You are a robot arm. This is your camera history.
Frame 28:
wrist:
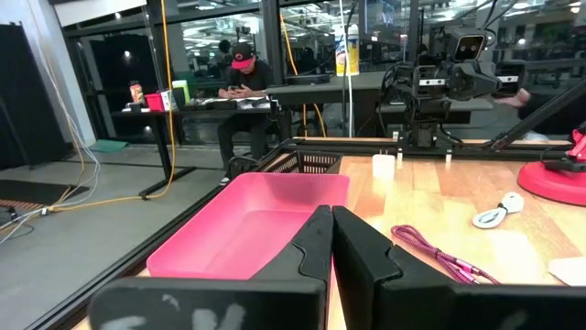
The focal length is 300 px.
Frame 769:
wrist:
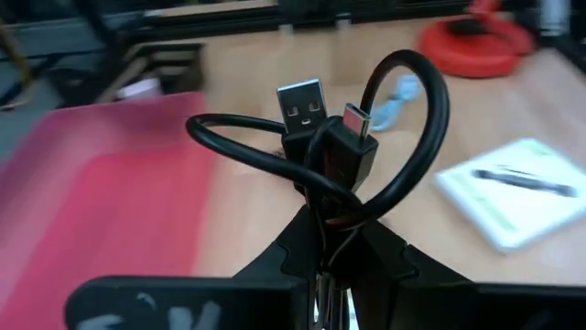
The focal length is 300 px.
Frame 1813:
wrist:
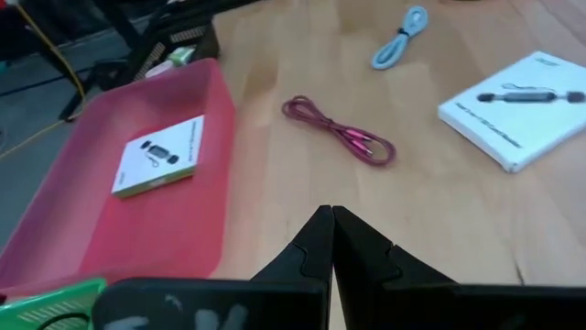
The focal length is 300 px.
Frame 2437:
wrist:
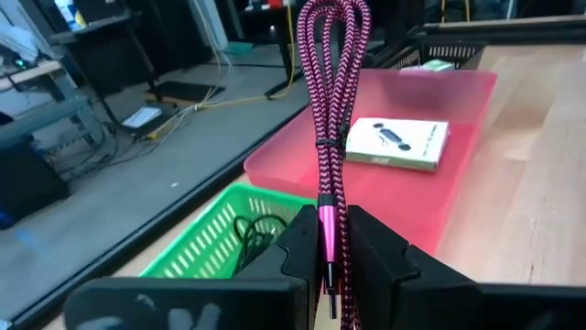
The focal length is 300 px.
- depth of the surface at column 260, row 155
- Roughly 0.31 m
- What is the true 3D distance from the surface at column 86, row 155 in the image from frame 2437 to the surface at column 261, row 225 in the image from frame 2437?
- Roughly 3.13 m
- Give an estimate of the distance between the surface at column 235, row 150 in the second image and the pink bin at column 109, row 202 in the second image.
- Roughly 0.31 m
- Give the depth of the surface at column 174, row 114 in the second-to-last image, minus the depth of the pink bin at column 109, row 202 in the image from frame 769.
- 0.09 m
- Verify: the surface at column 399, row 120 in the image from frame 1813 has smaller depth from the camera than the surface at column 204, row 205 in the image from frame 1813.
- Nope
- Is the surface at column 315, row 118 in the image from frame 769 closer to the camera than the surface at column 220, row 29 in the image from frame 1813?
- Yep
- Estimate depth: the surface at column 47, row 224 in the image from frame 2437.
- Roughly 1.92 m
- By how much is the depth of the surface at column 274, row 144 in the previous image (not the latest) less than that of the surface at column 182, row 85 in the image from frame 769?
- 0.07 m
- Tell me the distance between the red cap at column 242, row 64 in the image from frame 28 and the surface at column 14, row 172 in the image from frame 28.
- Roughly 3.32 m
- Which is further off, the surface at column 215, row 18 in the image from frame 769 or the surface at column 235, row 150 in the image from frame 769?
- The surface at column 215, row 18 in the image from frame 769
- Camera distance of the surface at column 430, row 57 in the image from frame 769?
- Roughly 0.44 m
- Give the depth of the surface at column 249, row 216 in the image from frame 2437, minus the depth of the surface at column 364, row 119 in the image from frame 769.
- 0.21 m
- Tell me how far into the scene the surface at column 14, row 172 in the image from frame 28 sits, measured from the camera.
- Roughly 3.60 m
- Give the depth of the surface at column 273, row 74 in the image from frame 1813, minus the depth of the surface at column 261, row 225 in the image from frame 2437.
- 0.15 m
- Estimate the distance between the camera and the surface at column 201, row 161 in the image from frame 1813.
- Roughly 0.26 m
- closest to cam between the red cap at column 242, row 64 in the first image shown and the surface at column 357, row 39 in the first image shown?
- The surface at column 357, row 39 in the first image shown
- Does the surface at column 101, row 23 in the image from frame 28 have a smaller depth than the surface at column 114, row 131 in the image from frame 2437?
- Nope
